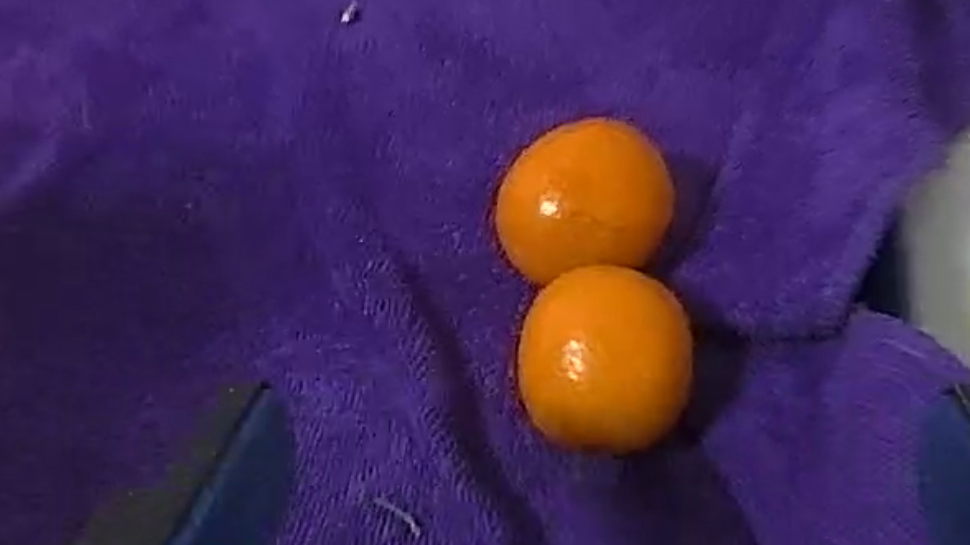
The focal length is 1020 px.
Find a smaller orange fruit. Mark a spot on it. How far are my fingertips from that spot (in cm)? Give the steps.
Where the fingertips would meet: pixel (615, 410), depth ≈ 12.9 cm
Smaller orange fruit: pixel (608, 351), depth ≈ 16.3 cm
Forward = object depth - fingertip depth = 16.3 - 12.9 = 3.4 cm
Right of the fingertips ≈ -0.1 cm
Down from the fingertips ≈ 0.0 cm
Straight-line distance = √(forward² + right² + down²) = √(3.4² + (-0.1)² + 0.0²) = 3.4 cm
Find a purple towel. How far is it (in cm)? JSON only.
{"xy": [216, 106], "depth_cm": 23.5}
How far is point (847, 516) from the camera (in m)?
0.146
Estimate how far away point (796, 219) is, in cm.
19.2
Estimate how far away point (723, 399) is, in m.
0.180
